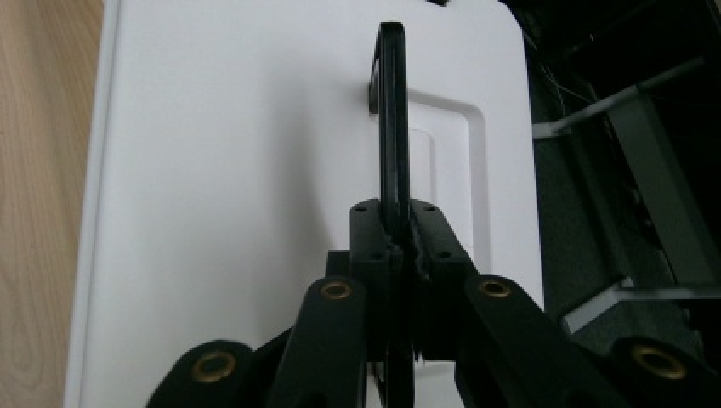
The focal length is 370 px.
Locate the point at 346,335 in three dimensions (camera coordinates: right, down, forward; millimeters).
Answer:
(-2, 22, 61)

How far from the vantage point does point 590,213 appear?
167.3 centimetres

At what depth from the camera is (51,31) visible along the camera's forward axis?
300mm

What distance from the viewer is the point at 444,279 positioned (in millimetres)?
78

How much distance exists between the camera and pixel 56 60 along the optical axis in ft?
0.972

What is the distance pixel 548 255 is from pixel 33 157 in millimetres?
1580

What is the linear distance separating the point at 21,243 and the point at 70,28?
181 millimetres

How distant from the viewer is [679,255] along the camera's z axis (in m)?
1.356

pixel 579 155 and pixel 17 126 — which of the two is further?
pixel 579 155

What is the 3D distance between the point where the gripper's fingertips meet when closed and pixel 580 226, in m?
1.785

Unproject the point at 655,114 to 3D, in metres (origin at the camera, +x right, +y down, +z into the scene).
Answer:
(1.072, -0.323, 1.329)

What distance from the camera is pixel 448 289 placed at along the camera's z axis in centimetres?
7.8

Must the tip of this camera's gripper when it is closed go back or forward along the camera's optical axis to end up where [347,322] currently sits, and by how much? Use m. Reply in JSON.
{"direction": "back", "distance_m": 0.049}

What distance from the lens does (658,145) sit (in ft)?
4.330

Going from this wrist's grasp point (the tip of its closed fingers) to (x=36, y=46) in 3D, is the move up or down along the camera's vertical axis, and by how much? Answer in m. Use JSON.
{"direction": "up", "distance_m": 0.131}

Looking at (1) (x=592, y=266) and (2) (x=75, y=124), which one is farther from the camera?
(1) (x=592, y=266)

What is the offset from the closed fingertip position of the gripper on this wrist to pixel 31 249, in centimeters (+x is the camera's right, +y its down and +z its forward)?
(-24.3, 2.6, 14.9)

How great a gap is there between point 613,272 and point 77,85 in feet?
6.486

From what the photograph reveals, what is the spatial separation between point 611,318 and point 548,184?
0.651 m

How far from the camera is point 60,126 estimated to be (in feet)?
0.939

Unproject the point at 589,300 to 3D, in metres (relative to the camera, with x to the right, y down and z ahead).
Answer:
(0.960, 0.404, 1.537)

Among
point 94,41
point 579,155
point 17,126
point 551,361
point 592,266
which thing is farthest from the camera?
point 579,155

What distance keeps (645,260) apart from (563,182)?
64.8 cm

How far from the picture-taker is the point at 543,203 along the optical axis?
1530mm

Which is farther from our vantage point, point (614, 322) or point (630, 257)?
point (630, 257)

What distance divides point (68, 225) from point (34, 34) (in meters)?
0.158

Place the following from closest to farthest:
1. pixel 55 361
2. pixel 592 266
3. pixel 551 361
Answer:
pixel 551 361 < pixel 55 361 < pixel 592 266
